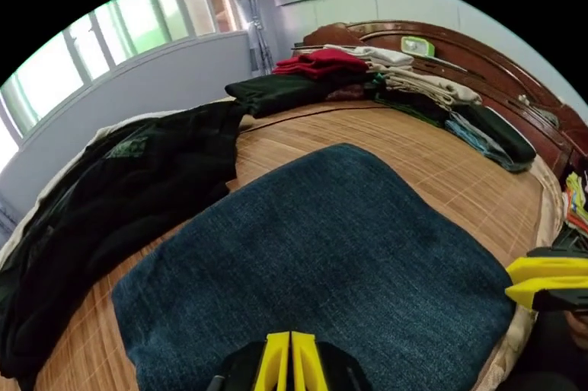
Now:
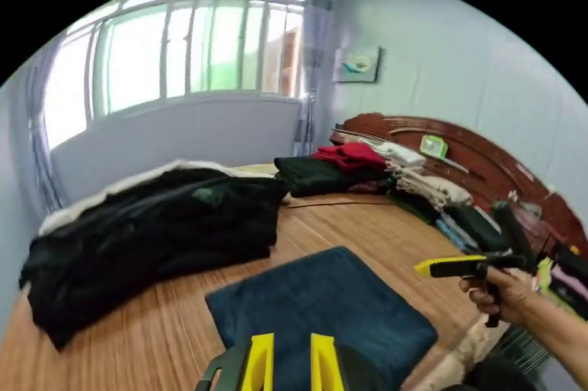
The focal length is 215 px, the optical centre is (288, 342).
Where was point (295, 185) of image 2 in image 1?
[255, 104]
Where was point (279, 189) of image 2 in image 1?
[231, 110]
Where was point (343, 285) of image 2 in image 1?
[348, 210]
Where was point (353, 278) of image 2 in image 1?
[362, 195]
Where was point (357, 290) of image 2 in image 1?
[375, 215]
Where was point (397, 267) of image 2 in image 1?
[418, 175]
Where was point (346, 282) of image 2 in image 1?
[352, 204]
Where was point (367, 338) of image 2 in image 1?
[412, 308]
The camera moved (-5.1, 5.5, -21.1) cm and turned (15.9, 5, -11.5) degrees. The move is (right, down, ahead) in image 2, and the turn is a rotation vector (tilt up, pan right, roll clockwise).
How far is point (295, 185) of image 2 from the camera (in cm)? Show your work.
Match in image 1: (255, 104)
Lens distortion: too large to triangulate
Depth by eye ≈ 101.4 cm
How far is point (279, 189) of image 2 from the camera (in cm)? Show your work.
Match in image 1: (231, 110)
Lens distortion: too large to triangulate
Depth by eye ≈ 83.9 cm
